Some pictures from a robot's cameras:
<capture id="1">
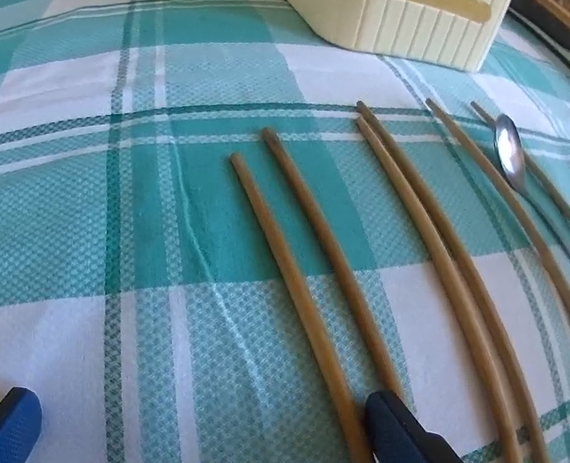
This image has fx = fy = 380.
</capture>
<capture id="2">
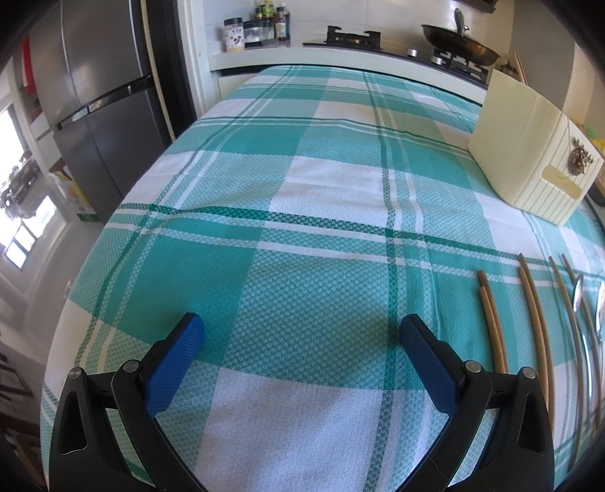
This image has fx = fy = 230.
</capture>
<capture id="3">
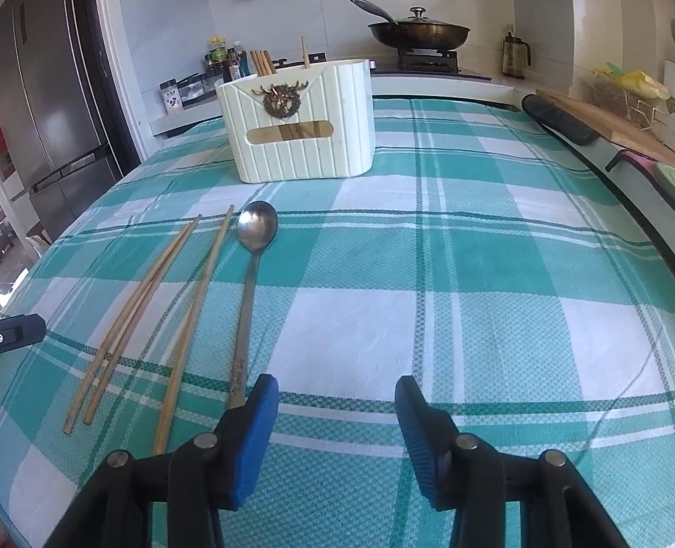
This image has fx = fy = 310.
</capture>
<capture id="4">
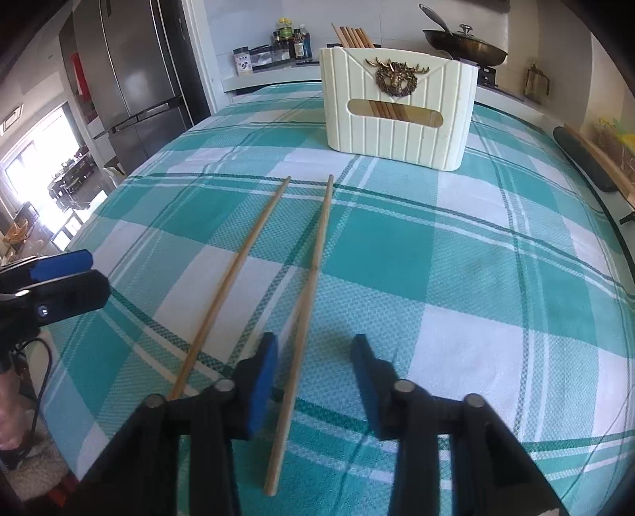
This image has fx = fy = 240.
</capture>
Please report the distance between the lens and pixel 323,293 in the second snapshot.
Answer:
12.0 cm
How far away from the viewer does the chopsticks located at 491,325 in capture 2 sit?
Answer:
10.1 cm
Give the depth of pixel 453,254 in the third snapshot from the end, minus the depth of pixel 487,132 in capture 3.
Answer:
-30.3 cm
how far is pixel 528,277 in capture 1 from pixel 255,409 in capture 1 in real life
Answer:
14.4 cm
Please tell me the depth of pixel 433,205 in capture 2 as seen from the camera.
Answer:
16.0 cm
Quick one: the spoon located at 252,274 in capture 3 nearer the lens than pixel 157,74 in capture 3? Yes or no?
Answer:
yes
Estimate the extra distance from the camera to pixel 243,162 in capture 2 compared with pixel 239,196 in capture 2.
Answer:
2.7 cm
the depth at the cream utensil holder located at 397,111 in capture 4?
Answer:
19.0 cm
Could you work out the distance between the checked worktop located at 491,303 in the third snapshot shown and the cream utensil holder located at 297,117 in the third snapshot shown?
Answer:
24.8 cm
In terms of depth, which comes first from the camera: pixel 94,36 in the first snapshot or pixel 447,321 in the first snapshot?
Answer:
pixel 447,321 in the first snapshot
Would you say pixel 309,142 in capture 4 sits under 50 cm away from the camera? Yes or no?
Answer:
yes
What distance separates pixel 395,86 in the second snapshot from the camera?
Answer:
38.4 cm
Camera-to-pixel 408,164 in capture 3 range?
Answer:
33.9 cm
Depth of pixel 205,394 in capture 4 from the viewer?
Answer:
6.7 cm
